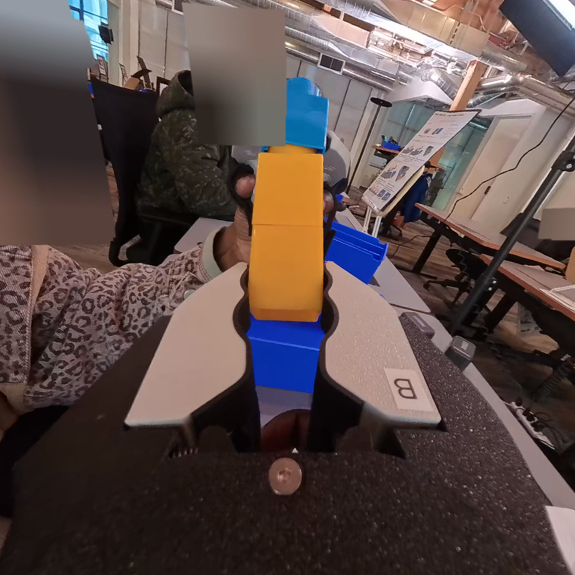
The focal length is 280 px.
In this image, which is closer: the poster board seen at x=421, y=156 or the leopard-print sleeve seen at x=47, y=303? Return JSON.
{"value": "leopard-print sleeve"}
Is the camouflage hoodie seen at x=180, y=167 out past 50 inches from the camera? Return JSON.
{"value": false}
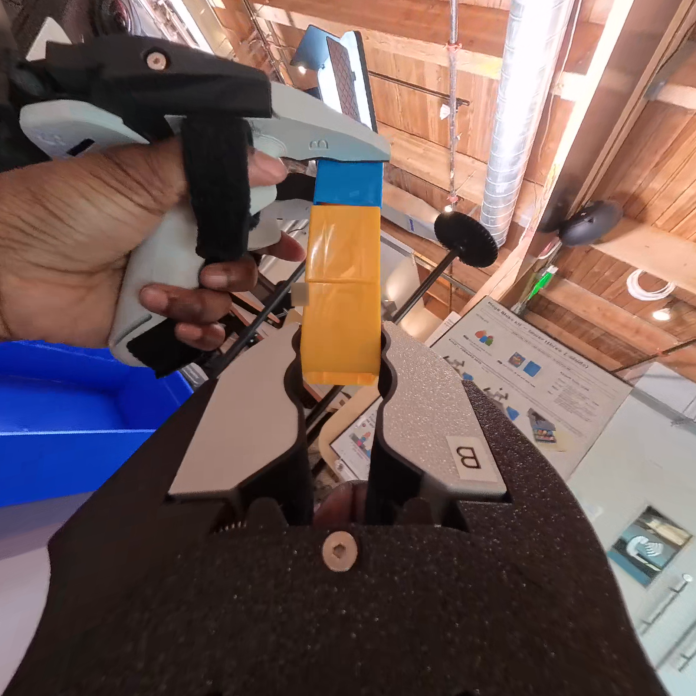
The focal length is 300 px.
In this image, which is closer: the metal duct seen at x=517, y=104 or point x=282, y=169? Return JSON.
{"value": "point x=282, y=169"}
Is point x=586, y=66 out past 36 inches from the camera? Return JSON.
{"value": true}
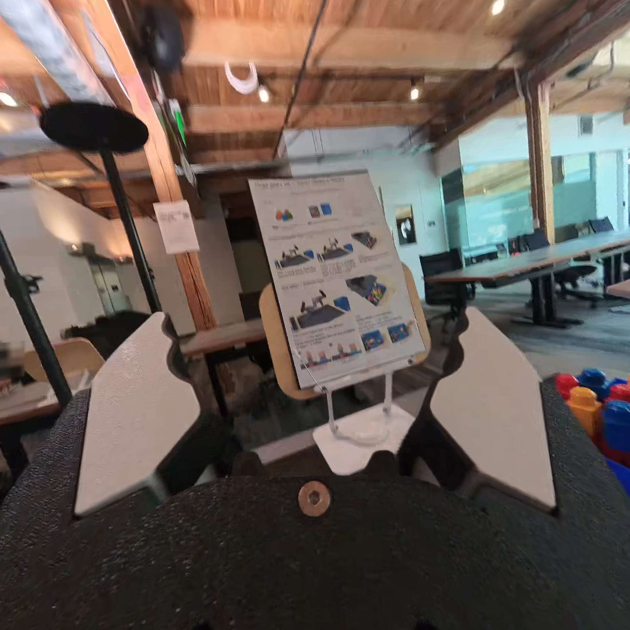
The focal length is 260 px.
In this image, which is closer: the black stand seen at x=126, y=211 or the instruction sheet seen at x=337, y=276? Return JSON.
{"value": "instruction sheet"}
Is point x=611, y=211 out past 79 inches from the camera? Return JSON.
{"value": true}
